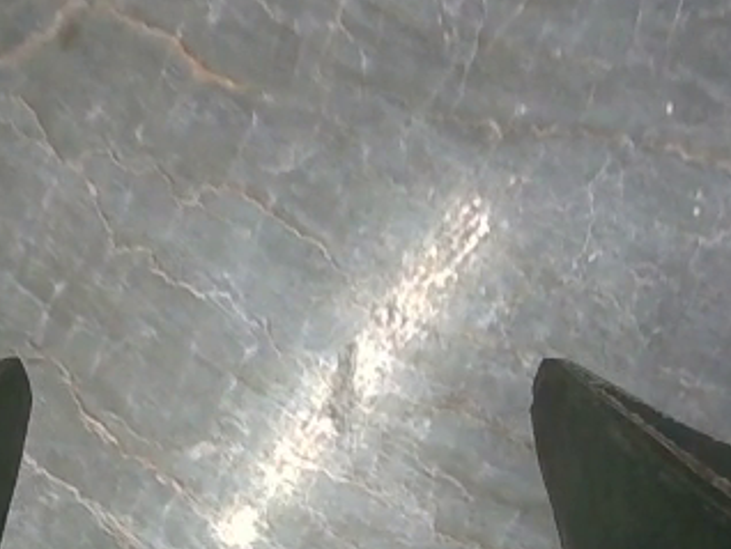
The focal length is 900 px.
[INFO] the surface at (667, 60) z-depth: 25 centimetres
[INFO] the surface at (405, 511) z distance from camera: 26 centimetres
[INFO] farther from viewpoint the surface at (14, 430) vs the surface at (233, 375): the surface at (233, 375)
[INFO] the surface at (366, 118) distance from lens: 28 centimetres
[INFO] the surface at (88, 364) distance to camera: 30 centimetres
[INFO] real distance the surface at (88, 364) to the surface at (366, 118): 13 centimetres
